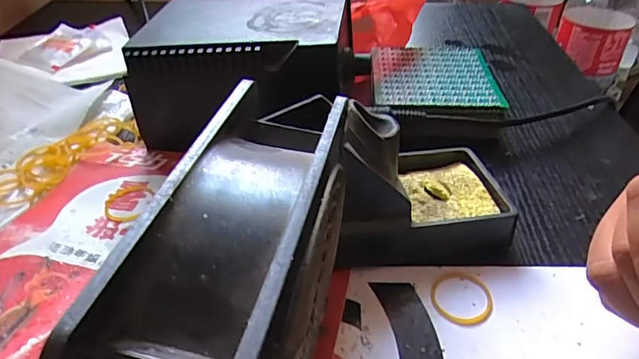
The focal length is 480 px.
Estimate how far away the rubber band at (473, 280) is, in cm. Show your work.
Edges: (430, 298), (492, 298)
Physical size ≈ 3.2 cm
Apparent size = 492 - 430 = 62 px
Depth = focal length * physical size / apparent size = 480 * 3.2 / 62 = 24.8 cm
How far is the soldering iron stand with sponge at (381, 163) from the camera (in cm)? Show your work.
Edges: (343, 211), (517, 212)
Physical size ≈ 9.7 cm
Apparent size = sqrt((517 - 343)^2 + (212 - 211)^2) = 174 px
Depth = focal length * physical size / apparent size = 480 * 9.7 / 174 = 26.8 cm
